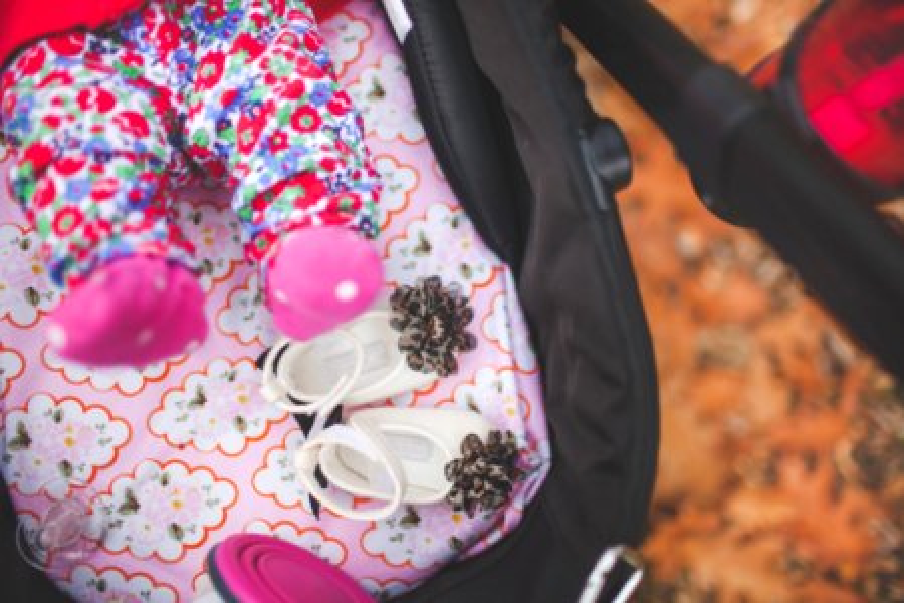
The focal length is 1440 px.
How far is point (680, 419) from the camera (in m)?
0.943
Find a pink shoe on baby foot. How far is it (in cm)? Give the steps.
Position in the image: (129, 314)
Endpoints: (49, 334), (203, 296)
Size in the image = √((203 − 49)² + (334 − 296)²) = 159 px
Physical size ≈ 7.4 cm
Distance = focal length × physical size / size in the image = 1440 × 7.4 / 159 = 67.0 cm
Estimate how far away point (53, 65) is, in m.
0.729
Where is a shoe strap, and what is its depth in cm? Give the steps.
Position in the image: (362, 447)
Endpoints: (302, 447), (402, 495)
Size in the image = √((402 − 302)² + (495 − 447)²) = 111 px
Physical size ≈ 6.0 cm
Distance = focal length × physical size / size in the image = 1440 × 6.0 / 111 = 77.8 cm
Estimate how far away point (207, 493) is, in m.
0.805
